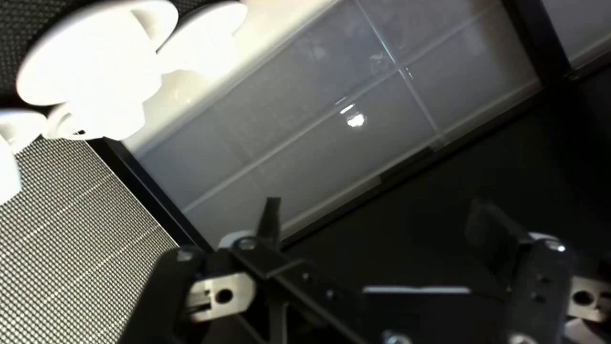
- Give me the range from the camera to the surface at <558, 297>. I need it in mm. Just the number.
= 84
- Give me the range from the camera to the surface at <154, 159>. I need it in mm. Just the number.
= 502
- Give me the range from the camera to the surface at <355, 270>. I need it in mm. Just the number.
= 412
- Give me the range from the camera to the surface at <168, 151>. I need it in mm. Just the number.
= 495
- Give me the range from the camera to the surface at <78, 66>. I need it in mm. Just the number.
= 215
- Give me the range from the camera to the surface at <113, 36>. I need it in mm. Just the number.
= 211
